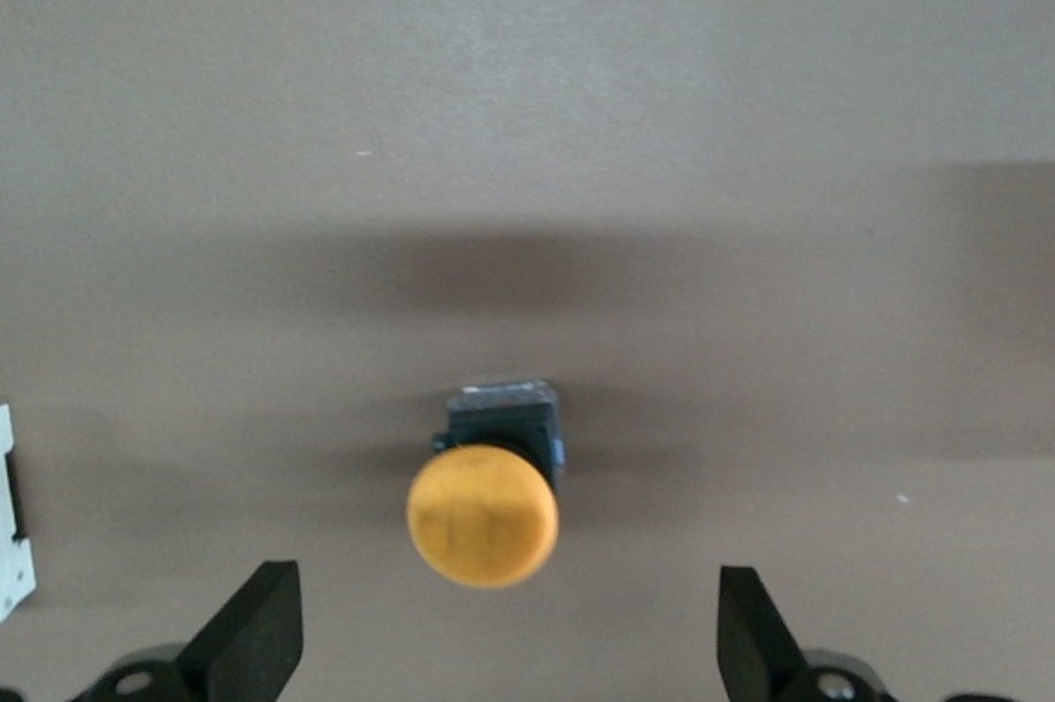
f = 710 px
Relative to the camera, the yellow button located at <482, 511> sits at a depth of 7.2 in.
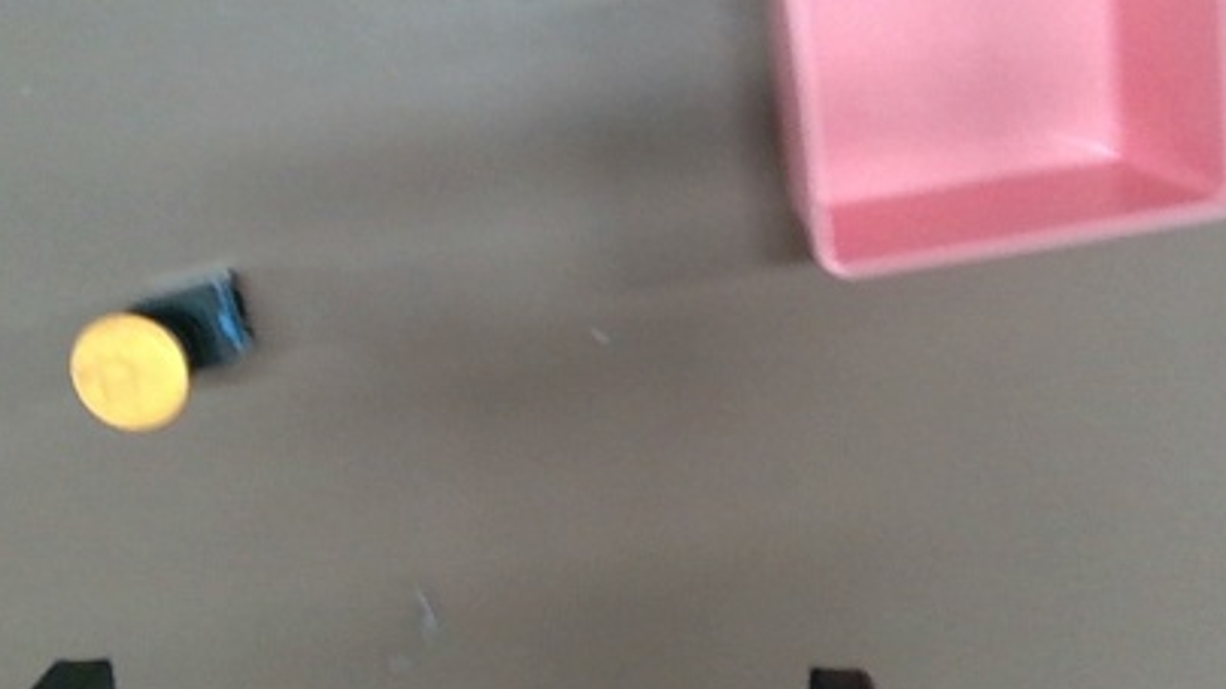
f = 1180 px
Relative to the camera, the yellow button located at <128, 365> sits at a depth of 15.2 in.
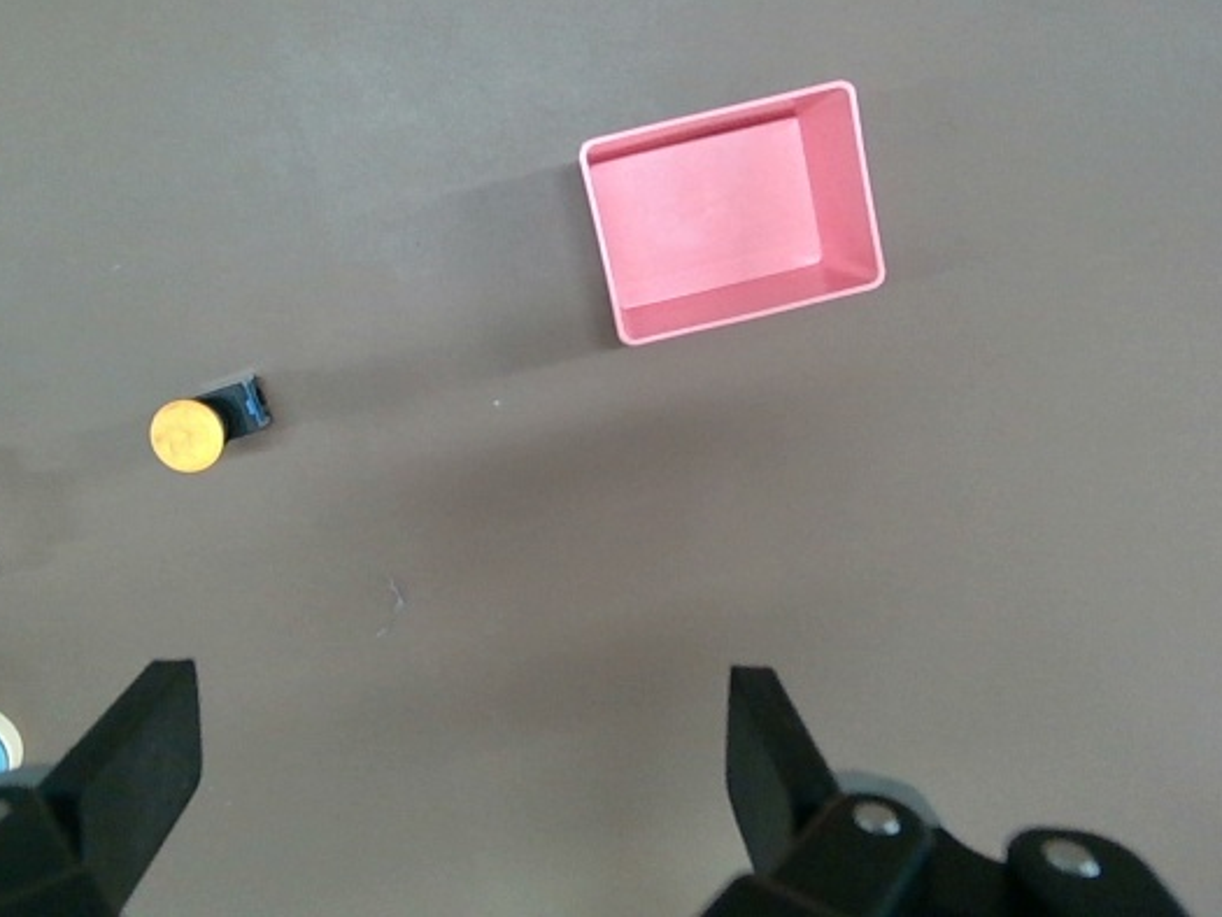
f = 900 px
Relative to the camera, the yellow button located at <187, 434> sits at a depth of 18.5 in.
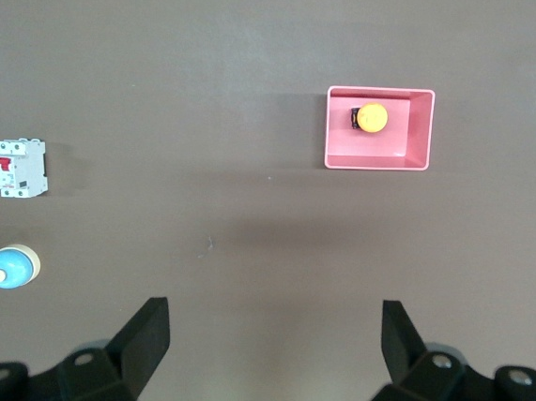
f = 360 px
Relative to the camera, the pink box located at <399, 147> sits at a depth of 22.1 in.
